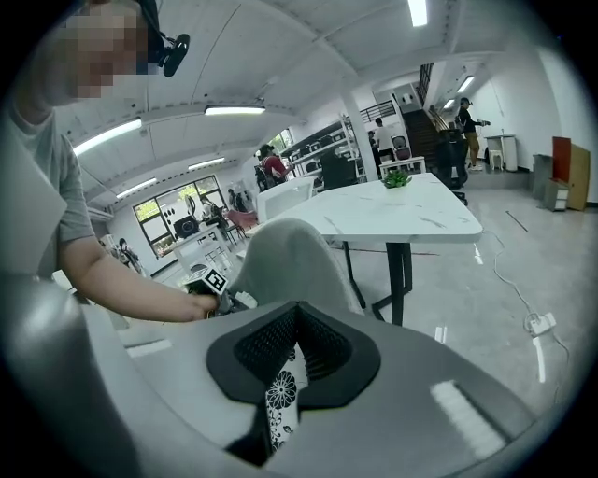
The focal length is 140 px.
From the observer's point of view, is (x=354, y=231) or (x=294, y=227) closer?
(x=354, y=231)

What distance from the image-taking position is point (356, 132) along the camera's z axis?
262.9 centimetres

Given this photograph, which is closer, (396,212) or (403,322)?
(396,212)

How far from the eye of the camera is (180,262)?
1235mm

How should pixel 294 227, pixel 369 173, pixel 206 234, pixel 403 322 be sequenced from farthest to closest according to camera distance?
pixel 369 173 → pixel 206 234 → pixel 403 322 → pixel 294 227

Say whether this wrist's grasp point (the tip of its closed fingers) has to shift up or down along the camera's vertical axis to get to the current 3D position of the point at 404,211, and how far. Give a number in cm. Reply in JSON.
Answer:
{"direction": "up", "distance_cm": 10.1}

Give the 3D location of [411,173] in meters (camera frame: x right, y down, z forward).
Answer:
(3.603, -1.926, 3.640)

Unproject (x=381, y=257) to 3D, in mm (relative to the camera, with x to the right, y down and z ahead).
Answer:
(800, 236, 1252)

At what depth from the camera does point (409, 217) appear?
0.768 feet

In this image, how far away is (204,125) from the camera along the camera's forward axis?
91.48 inches

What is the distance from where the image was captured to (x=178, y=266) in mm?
3317

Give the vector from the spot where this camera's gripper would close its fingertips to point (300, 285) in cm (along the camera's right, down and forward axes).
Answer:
(0.9, 7.3, 22.2)

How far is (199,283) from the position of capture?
11.65 inches

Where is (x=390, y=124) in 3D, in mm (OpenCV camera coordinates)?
(4688, -5617, 5484)

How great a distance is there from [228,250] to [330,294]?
1638mm

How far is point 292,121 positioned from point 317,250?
449.2 cm

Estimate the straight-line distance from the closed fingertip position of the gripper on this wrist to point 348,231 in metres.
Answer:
0.205

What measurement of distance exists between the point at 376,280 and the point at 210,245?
1.826 meters

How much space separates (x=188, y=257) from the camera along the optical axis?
1353mm

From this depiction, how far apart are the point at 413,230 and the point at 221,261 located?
2.654 m

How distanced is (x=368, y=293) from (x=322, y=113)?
27.766 ft

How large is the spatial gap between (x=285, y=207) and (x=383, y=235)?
607 mm

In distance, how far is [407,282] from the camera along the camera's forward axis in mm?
754

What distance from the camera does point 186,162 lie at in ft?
11.312

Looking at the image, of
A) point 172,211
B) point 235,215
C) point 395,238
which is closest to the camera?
point 395,238

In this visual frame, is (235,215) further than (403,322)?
Yes

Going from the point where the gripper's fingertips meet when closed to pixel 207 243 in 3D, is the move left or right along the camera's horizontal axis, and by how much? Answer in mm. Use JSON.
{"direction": "left", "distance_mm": 1230}
